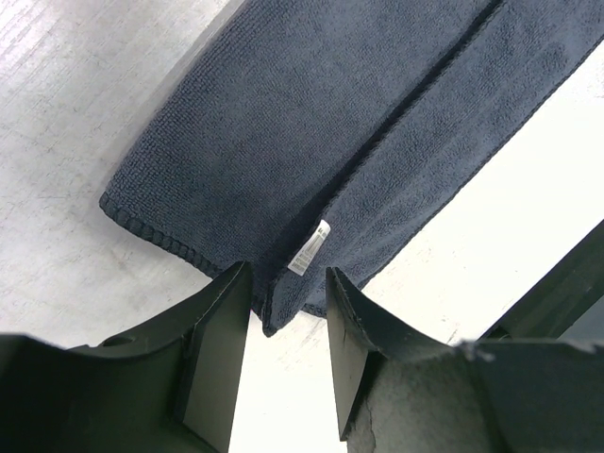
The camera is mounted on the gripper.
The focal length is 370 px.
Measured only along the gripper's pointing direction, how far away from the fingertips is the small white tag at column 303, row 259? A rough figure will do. approx. 0.02 meters
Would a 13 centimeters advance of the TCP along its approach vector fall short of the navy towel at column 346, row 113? no
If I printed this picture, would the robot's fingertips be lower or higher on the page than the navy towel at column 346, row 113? lower
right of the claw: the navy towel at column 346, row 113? yes
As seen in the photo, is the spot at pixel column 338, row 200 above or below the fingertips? above
